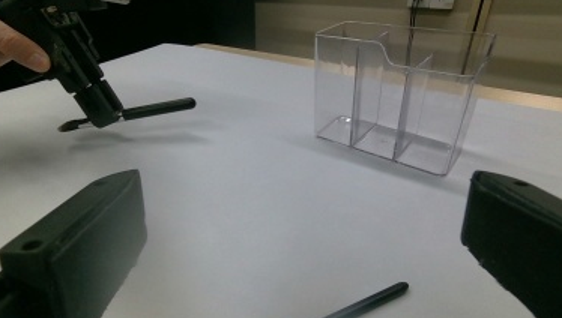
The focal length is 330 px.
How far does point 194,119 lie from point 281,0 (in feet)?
4.762

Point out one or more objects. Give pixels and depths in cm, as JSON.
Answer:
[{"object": "thin pencil", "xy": [346, 311], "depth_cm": 17.3}]

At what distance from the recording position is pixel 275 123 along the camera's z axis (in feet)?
1.179

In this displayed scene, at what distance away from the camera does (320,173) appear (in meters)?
0.279

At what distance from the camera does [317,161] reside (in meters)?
0.295

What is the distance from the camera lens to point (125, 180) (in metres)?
0.079

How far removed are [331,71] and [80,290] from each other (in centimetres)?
25.7

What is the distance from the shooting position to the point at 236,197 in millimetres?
257

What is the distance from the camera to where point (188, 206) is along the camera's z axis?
25.0 centimetres

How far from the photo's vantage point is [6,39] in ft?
0.806

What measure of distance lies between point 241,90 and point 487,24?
4.034 feet

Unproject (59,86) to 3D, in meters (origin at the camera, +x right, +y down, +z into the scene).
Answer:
(-0.345, -0.113, 0.495)

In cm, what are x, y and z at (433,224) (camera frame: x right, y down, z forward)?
(10.3, 4.4, 22.4)

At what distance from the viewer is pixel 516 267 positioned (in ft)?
0.248

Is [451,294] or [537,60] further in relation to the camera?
[537,60]

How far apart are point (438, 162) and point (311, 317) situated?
162 millimetres

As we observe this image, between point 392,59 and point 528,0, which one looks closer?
point 392,59

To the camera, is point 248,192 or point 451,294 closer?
point 451,294
